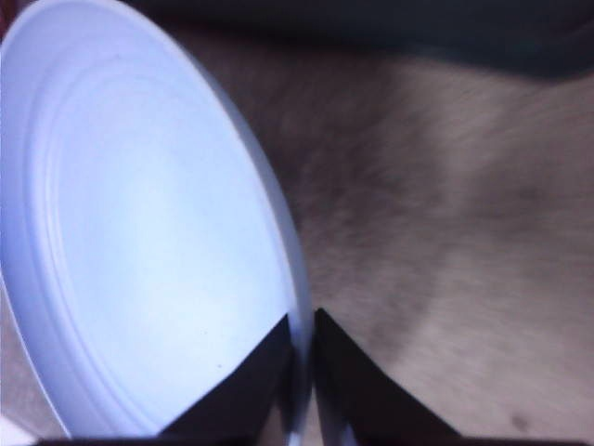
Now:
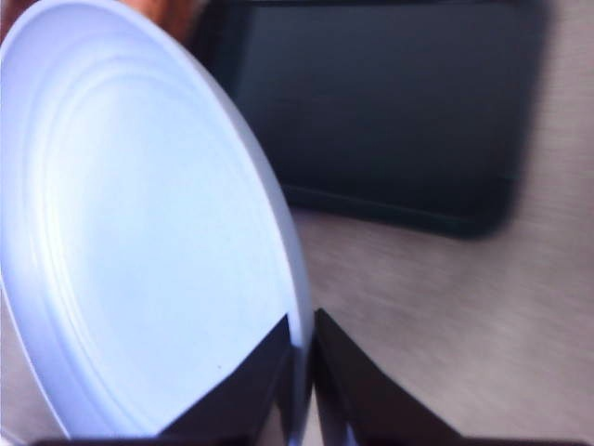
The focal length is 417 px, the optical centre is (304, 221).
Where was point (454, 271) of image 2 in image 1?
[497, 144]
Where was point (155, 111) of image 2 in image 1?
out of view
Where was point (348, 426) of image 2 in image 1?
on the gripper
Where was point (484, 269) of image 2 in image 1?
[552, 139]
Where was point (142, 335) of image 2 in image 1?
out of view
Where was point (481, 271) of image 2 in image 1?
[545, 143]
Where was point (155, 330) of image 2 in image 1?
out of view
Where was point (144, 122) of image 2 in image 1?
out of view
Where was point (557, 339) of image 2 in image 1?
out of view
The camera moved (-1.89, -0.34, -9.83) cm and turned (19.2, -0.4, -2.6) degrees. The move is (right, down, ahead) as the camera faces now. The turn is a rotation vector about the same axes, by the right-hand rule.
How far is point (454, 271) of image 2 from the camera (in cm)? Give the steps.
Same point in image 1: (497, 144)
Lens distortion: small
With the camera's turn undone = (497, 144) rotated by (-19.2, 0.4, 2.6) degrees = (500, 294)
Disparity in x = 500 - 454 = 46 px
Pixels from centre = 500 - 304 = 196 px
Depth = (focal length * move right - pixels from centre * move ahead) / disparity = (417 * (-1.89) - 196 * (-9.83)) / 46 = (-788.13 - (-1926.68)) / 46 = 1138.55 / 46 = 24.8 cm
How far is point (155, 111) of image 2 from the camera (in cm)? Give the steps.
Same point in image 1: out of view, so can't triangulate
Estimated depth: about 14.7 cm
